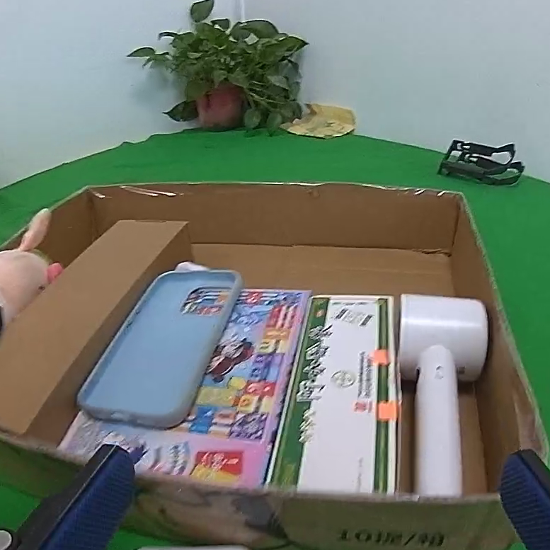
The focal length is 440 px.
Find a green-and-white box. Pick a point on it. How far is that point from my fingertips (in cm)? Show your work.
Where the fingertips would meet: pixel (319, 431), depth ≈ 12.9 cm
Green-and-white box: pixel (337, 441), depth ≈ 20.5 cm
Forward = object depth − fingertip depth = 20.5 − 12.9 = 7.6 cm
Right of the fingertips ≈ 0.9 cm
Down from the fingertips ≈ 2.7 cm
Straight-line distance = √(forward² + right² + down²) = √(7.6² + 0.9² + 2.7²) = 8.1 cm
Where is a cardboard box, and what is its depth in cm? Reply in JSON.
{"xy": [321, 240], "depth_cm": 45.9}
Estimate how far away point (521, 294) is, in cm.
41.3
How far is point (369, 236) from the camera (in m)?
0.446
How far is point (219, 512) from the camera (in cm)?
16.3
